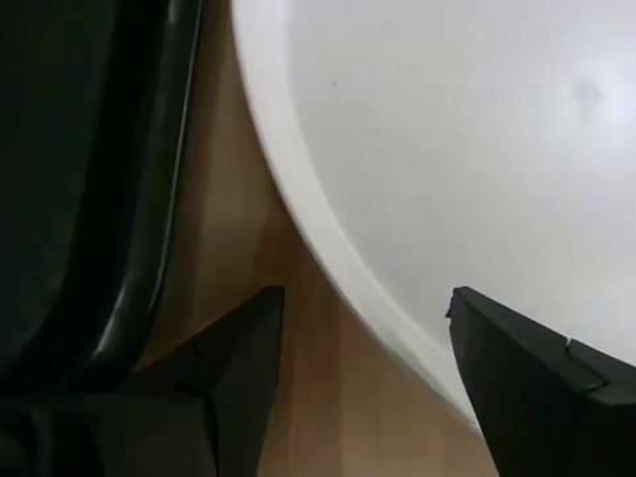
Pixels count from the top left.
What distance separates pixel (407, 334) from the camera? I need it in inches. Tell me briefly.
Estimated at 4.8in.
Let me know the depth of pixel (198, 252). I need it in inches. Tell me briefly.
Pixel (198, 252) sits about 4.7in away.
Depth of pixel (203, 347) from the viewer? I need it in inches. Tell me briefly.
Somewhere near 3.0in.
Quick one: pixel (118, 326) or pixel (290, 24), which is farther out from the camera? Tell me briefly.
Pixel (290, 24), I'd say.
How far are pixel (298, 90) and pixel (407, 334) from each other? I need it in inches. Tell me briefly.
About 3.0in, straight-line.
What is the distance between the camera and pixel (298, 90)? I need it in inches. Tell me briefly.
Somewhere near 4.9in.
